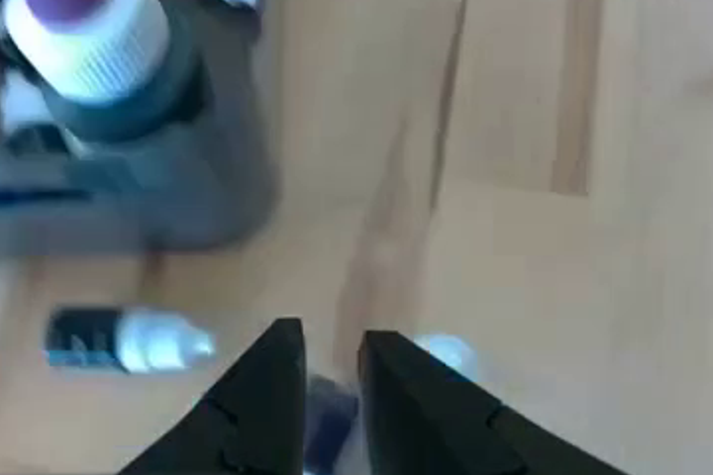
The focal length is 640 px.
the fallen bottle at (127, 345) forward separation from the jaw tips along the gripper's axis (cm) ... 5.9
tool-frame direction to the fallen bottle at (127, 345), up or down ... down
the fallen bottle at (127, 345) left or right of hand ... left
